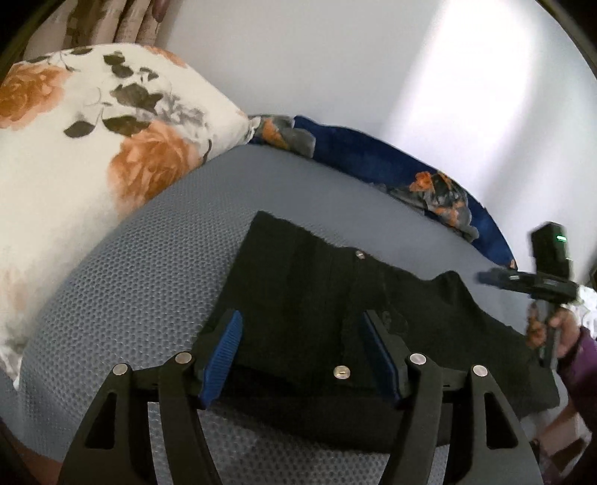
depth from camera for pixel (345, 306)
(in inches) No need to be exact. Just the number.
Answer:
7
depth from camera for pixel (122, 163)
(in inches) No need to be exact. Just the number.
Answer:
7
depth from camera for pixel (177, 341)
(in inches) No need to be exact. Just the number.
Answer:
5
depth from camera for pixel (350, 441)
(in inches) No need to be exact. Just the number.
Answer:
4
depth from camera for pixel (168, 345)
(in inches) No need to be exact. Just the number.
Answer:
5
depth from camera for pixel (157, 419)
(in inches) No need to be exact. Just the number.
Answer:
4
